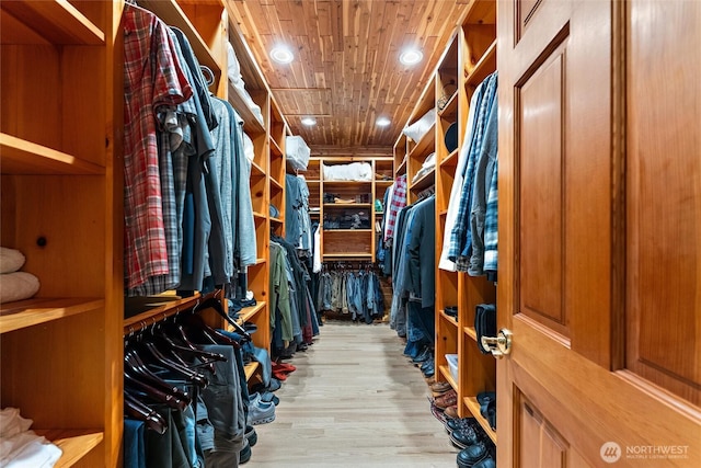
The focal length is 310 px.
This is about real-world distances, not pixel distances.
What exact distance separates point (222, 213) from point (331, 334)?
3069 mm

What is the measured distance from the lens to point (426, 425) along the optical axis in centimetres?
196

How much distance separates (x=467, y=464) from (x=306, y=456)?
85cm

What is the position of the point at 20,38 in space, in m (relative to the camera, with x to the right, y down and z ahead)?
(-0.80, -0.47, 0.75)

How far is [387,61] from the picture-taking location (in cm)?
255

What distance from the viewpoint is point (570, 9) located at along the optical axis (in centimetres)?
61

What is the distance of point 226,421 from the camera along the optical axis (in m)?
1.26

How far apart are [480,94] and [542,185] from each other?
926 mm

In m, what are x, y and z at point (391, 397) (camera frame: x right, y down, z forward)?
(0.31, 1.21, 2.29)

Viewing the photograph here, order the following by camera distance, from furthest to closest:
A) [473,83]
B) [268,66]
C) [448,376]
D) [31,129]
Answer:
[268,66]
[448,376]
[473,83]
[31,129]

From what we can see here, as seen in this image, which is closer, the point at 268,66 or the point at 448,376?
the point at 448,376

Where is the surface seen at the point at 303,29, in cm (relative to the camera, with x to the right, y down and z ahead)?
(-33, -145, 217)

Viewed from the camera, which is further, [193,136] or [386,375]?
[386,375]

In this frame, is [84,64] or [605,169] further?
[84,64]

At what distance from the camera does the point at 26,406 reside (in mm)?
764

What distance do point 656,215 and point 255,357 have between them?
2.17m

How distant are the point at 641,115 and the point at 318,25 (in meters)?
2.20

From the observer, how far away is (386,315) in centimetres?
446

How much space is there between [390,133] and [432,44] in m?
1.77

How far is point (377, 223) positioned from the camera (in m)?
4.43

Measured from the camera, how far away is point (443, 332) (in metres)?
2.26

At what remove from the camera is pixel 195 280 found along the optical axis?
0.91 m

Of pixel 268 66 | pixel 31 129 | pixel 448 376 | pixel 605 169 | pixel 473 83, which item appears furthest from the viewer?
pixel 268 66
